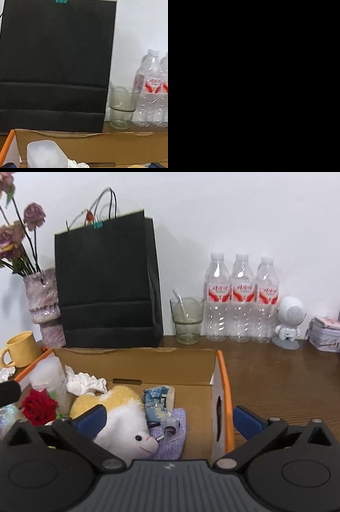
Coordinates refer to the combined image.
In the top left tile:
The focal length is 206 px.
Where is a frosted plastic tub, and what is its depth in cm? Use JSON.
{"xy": [44, 161], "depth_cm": 25.1}
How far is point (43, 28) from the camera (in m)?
0.41
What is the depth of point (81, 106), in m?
0.48
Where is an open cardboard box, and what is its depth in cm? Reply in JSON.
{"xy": [98, 143], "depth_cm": 37.2}
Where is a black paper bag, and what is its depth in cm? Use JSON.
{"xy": [55, 62], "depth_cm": 43.9}
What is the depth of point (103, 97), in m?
0.48
